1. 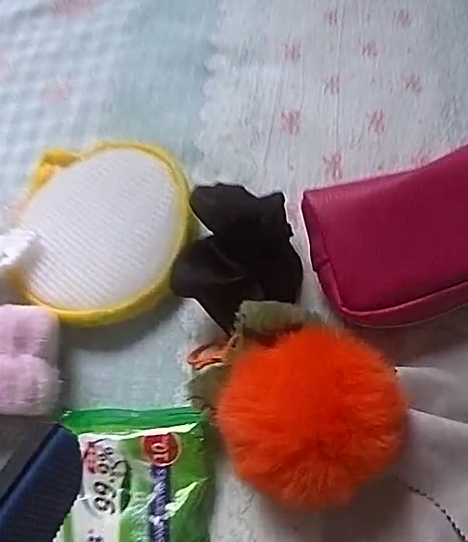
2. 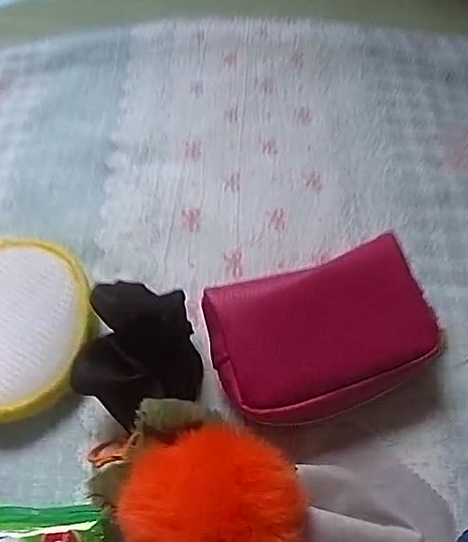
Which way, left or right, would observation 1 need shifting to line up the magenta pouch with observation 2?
left
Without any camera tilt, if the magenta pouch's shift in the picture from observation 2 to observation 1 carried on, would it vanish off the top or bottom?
top
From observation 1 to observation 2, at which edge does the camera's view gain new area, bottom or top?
top
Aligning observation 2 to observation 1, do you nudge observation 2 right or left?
right
